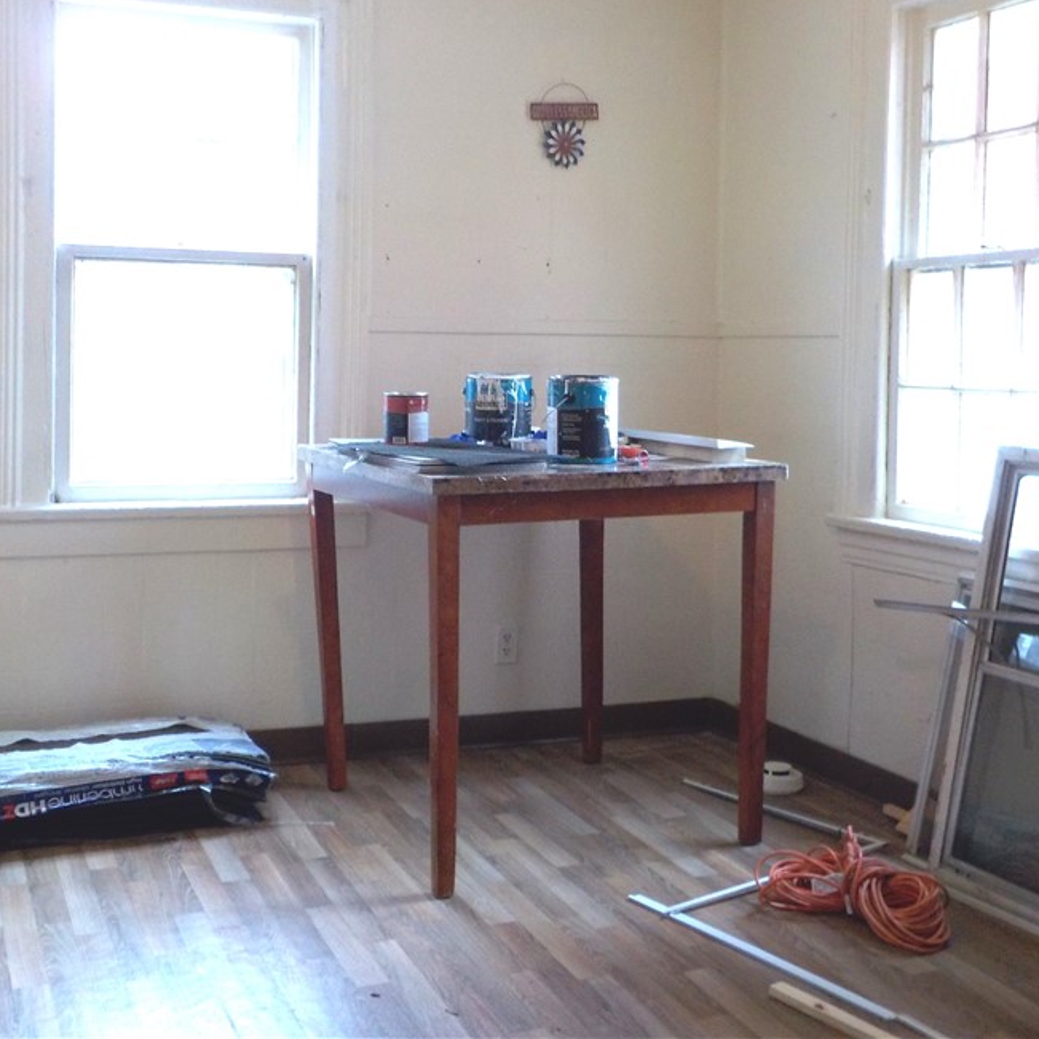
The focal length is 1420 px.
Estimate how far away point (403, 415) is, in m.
3.49
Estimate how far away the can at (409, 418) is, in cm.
354.4
